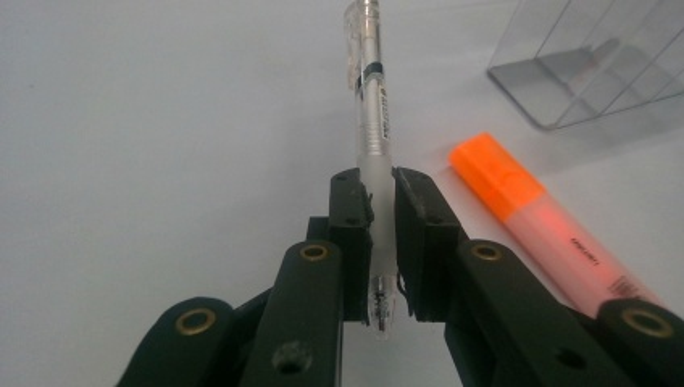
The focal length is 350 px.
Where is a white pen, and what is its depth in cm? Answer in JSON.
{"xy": [381, 313], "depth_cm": 8.8}
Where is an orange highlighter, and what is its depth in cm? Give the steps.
Location: (576, 262)
Opposite edges: (531, 253), (568, 215)
Apparent size = sqrt((568 - 531)^2 + (253 - 215)^2) = 53 px
Actual size ≈ 2.2 cm
Distance = focal length * actual size / apparent size = 350 * 2.2 / 53 = 14.5 cm
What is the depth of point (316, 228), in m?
0.089
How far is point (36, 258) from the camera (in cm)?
13.2
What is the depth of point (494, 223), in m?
0.158
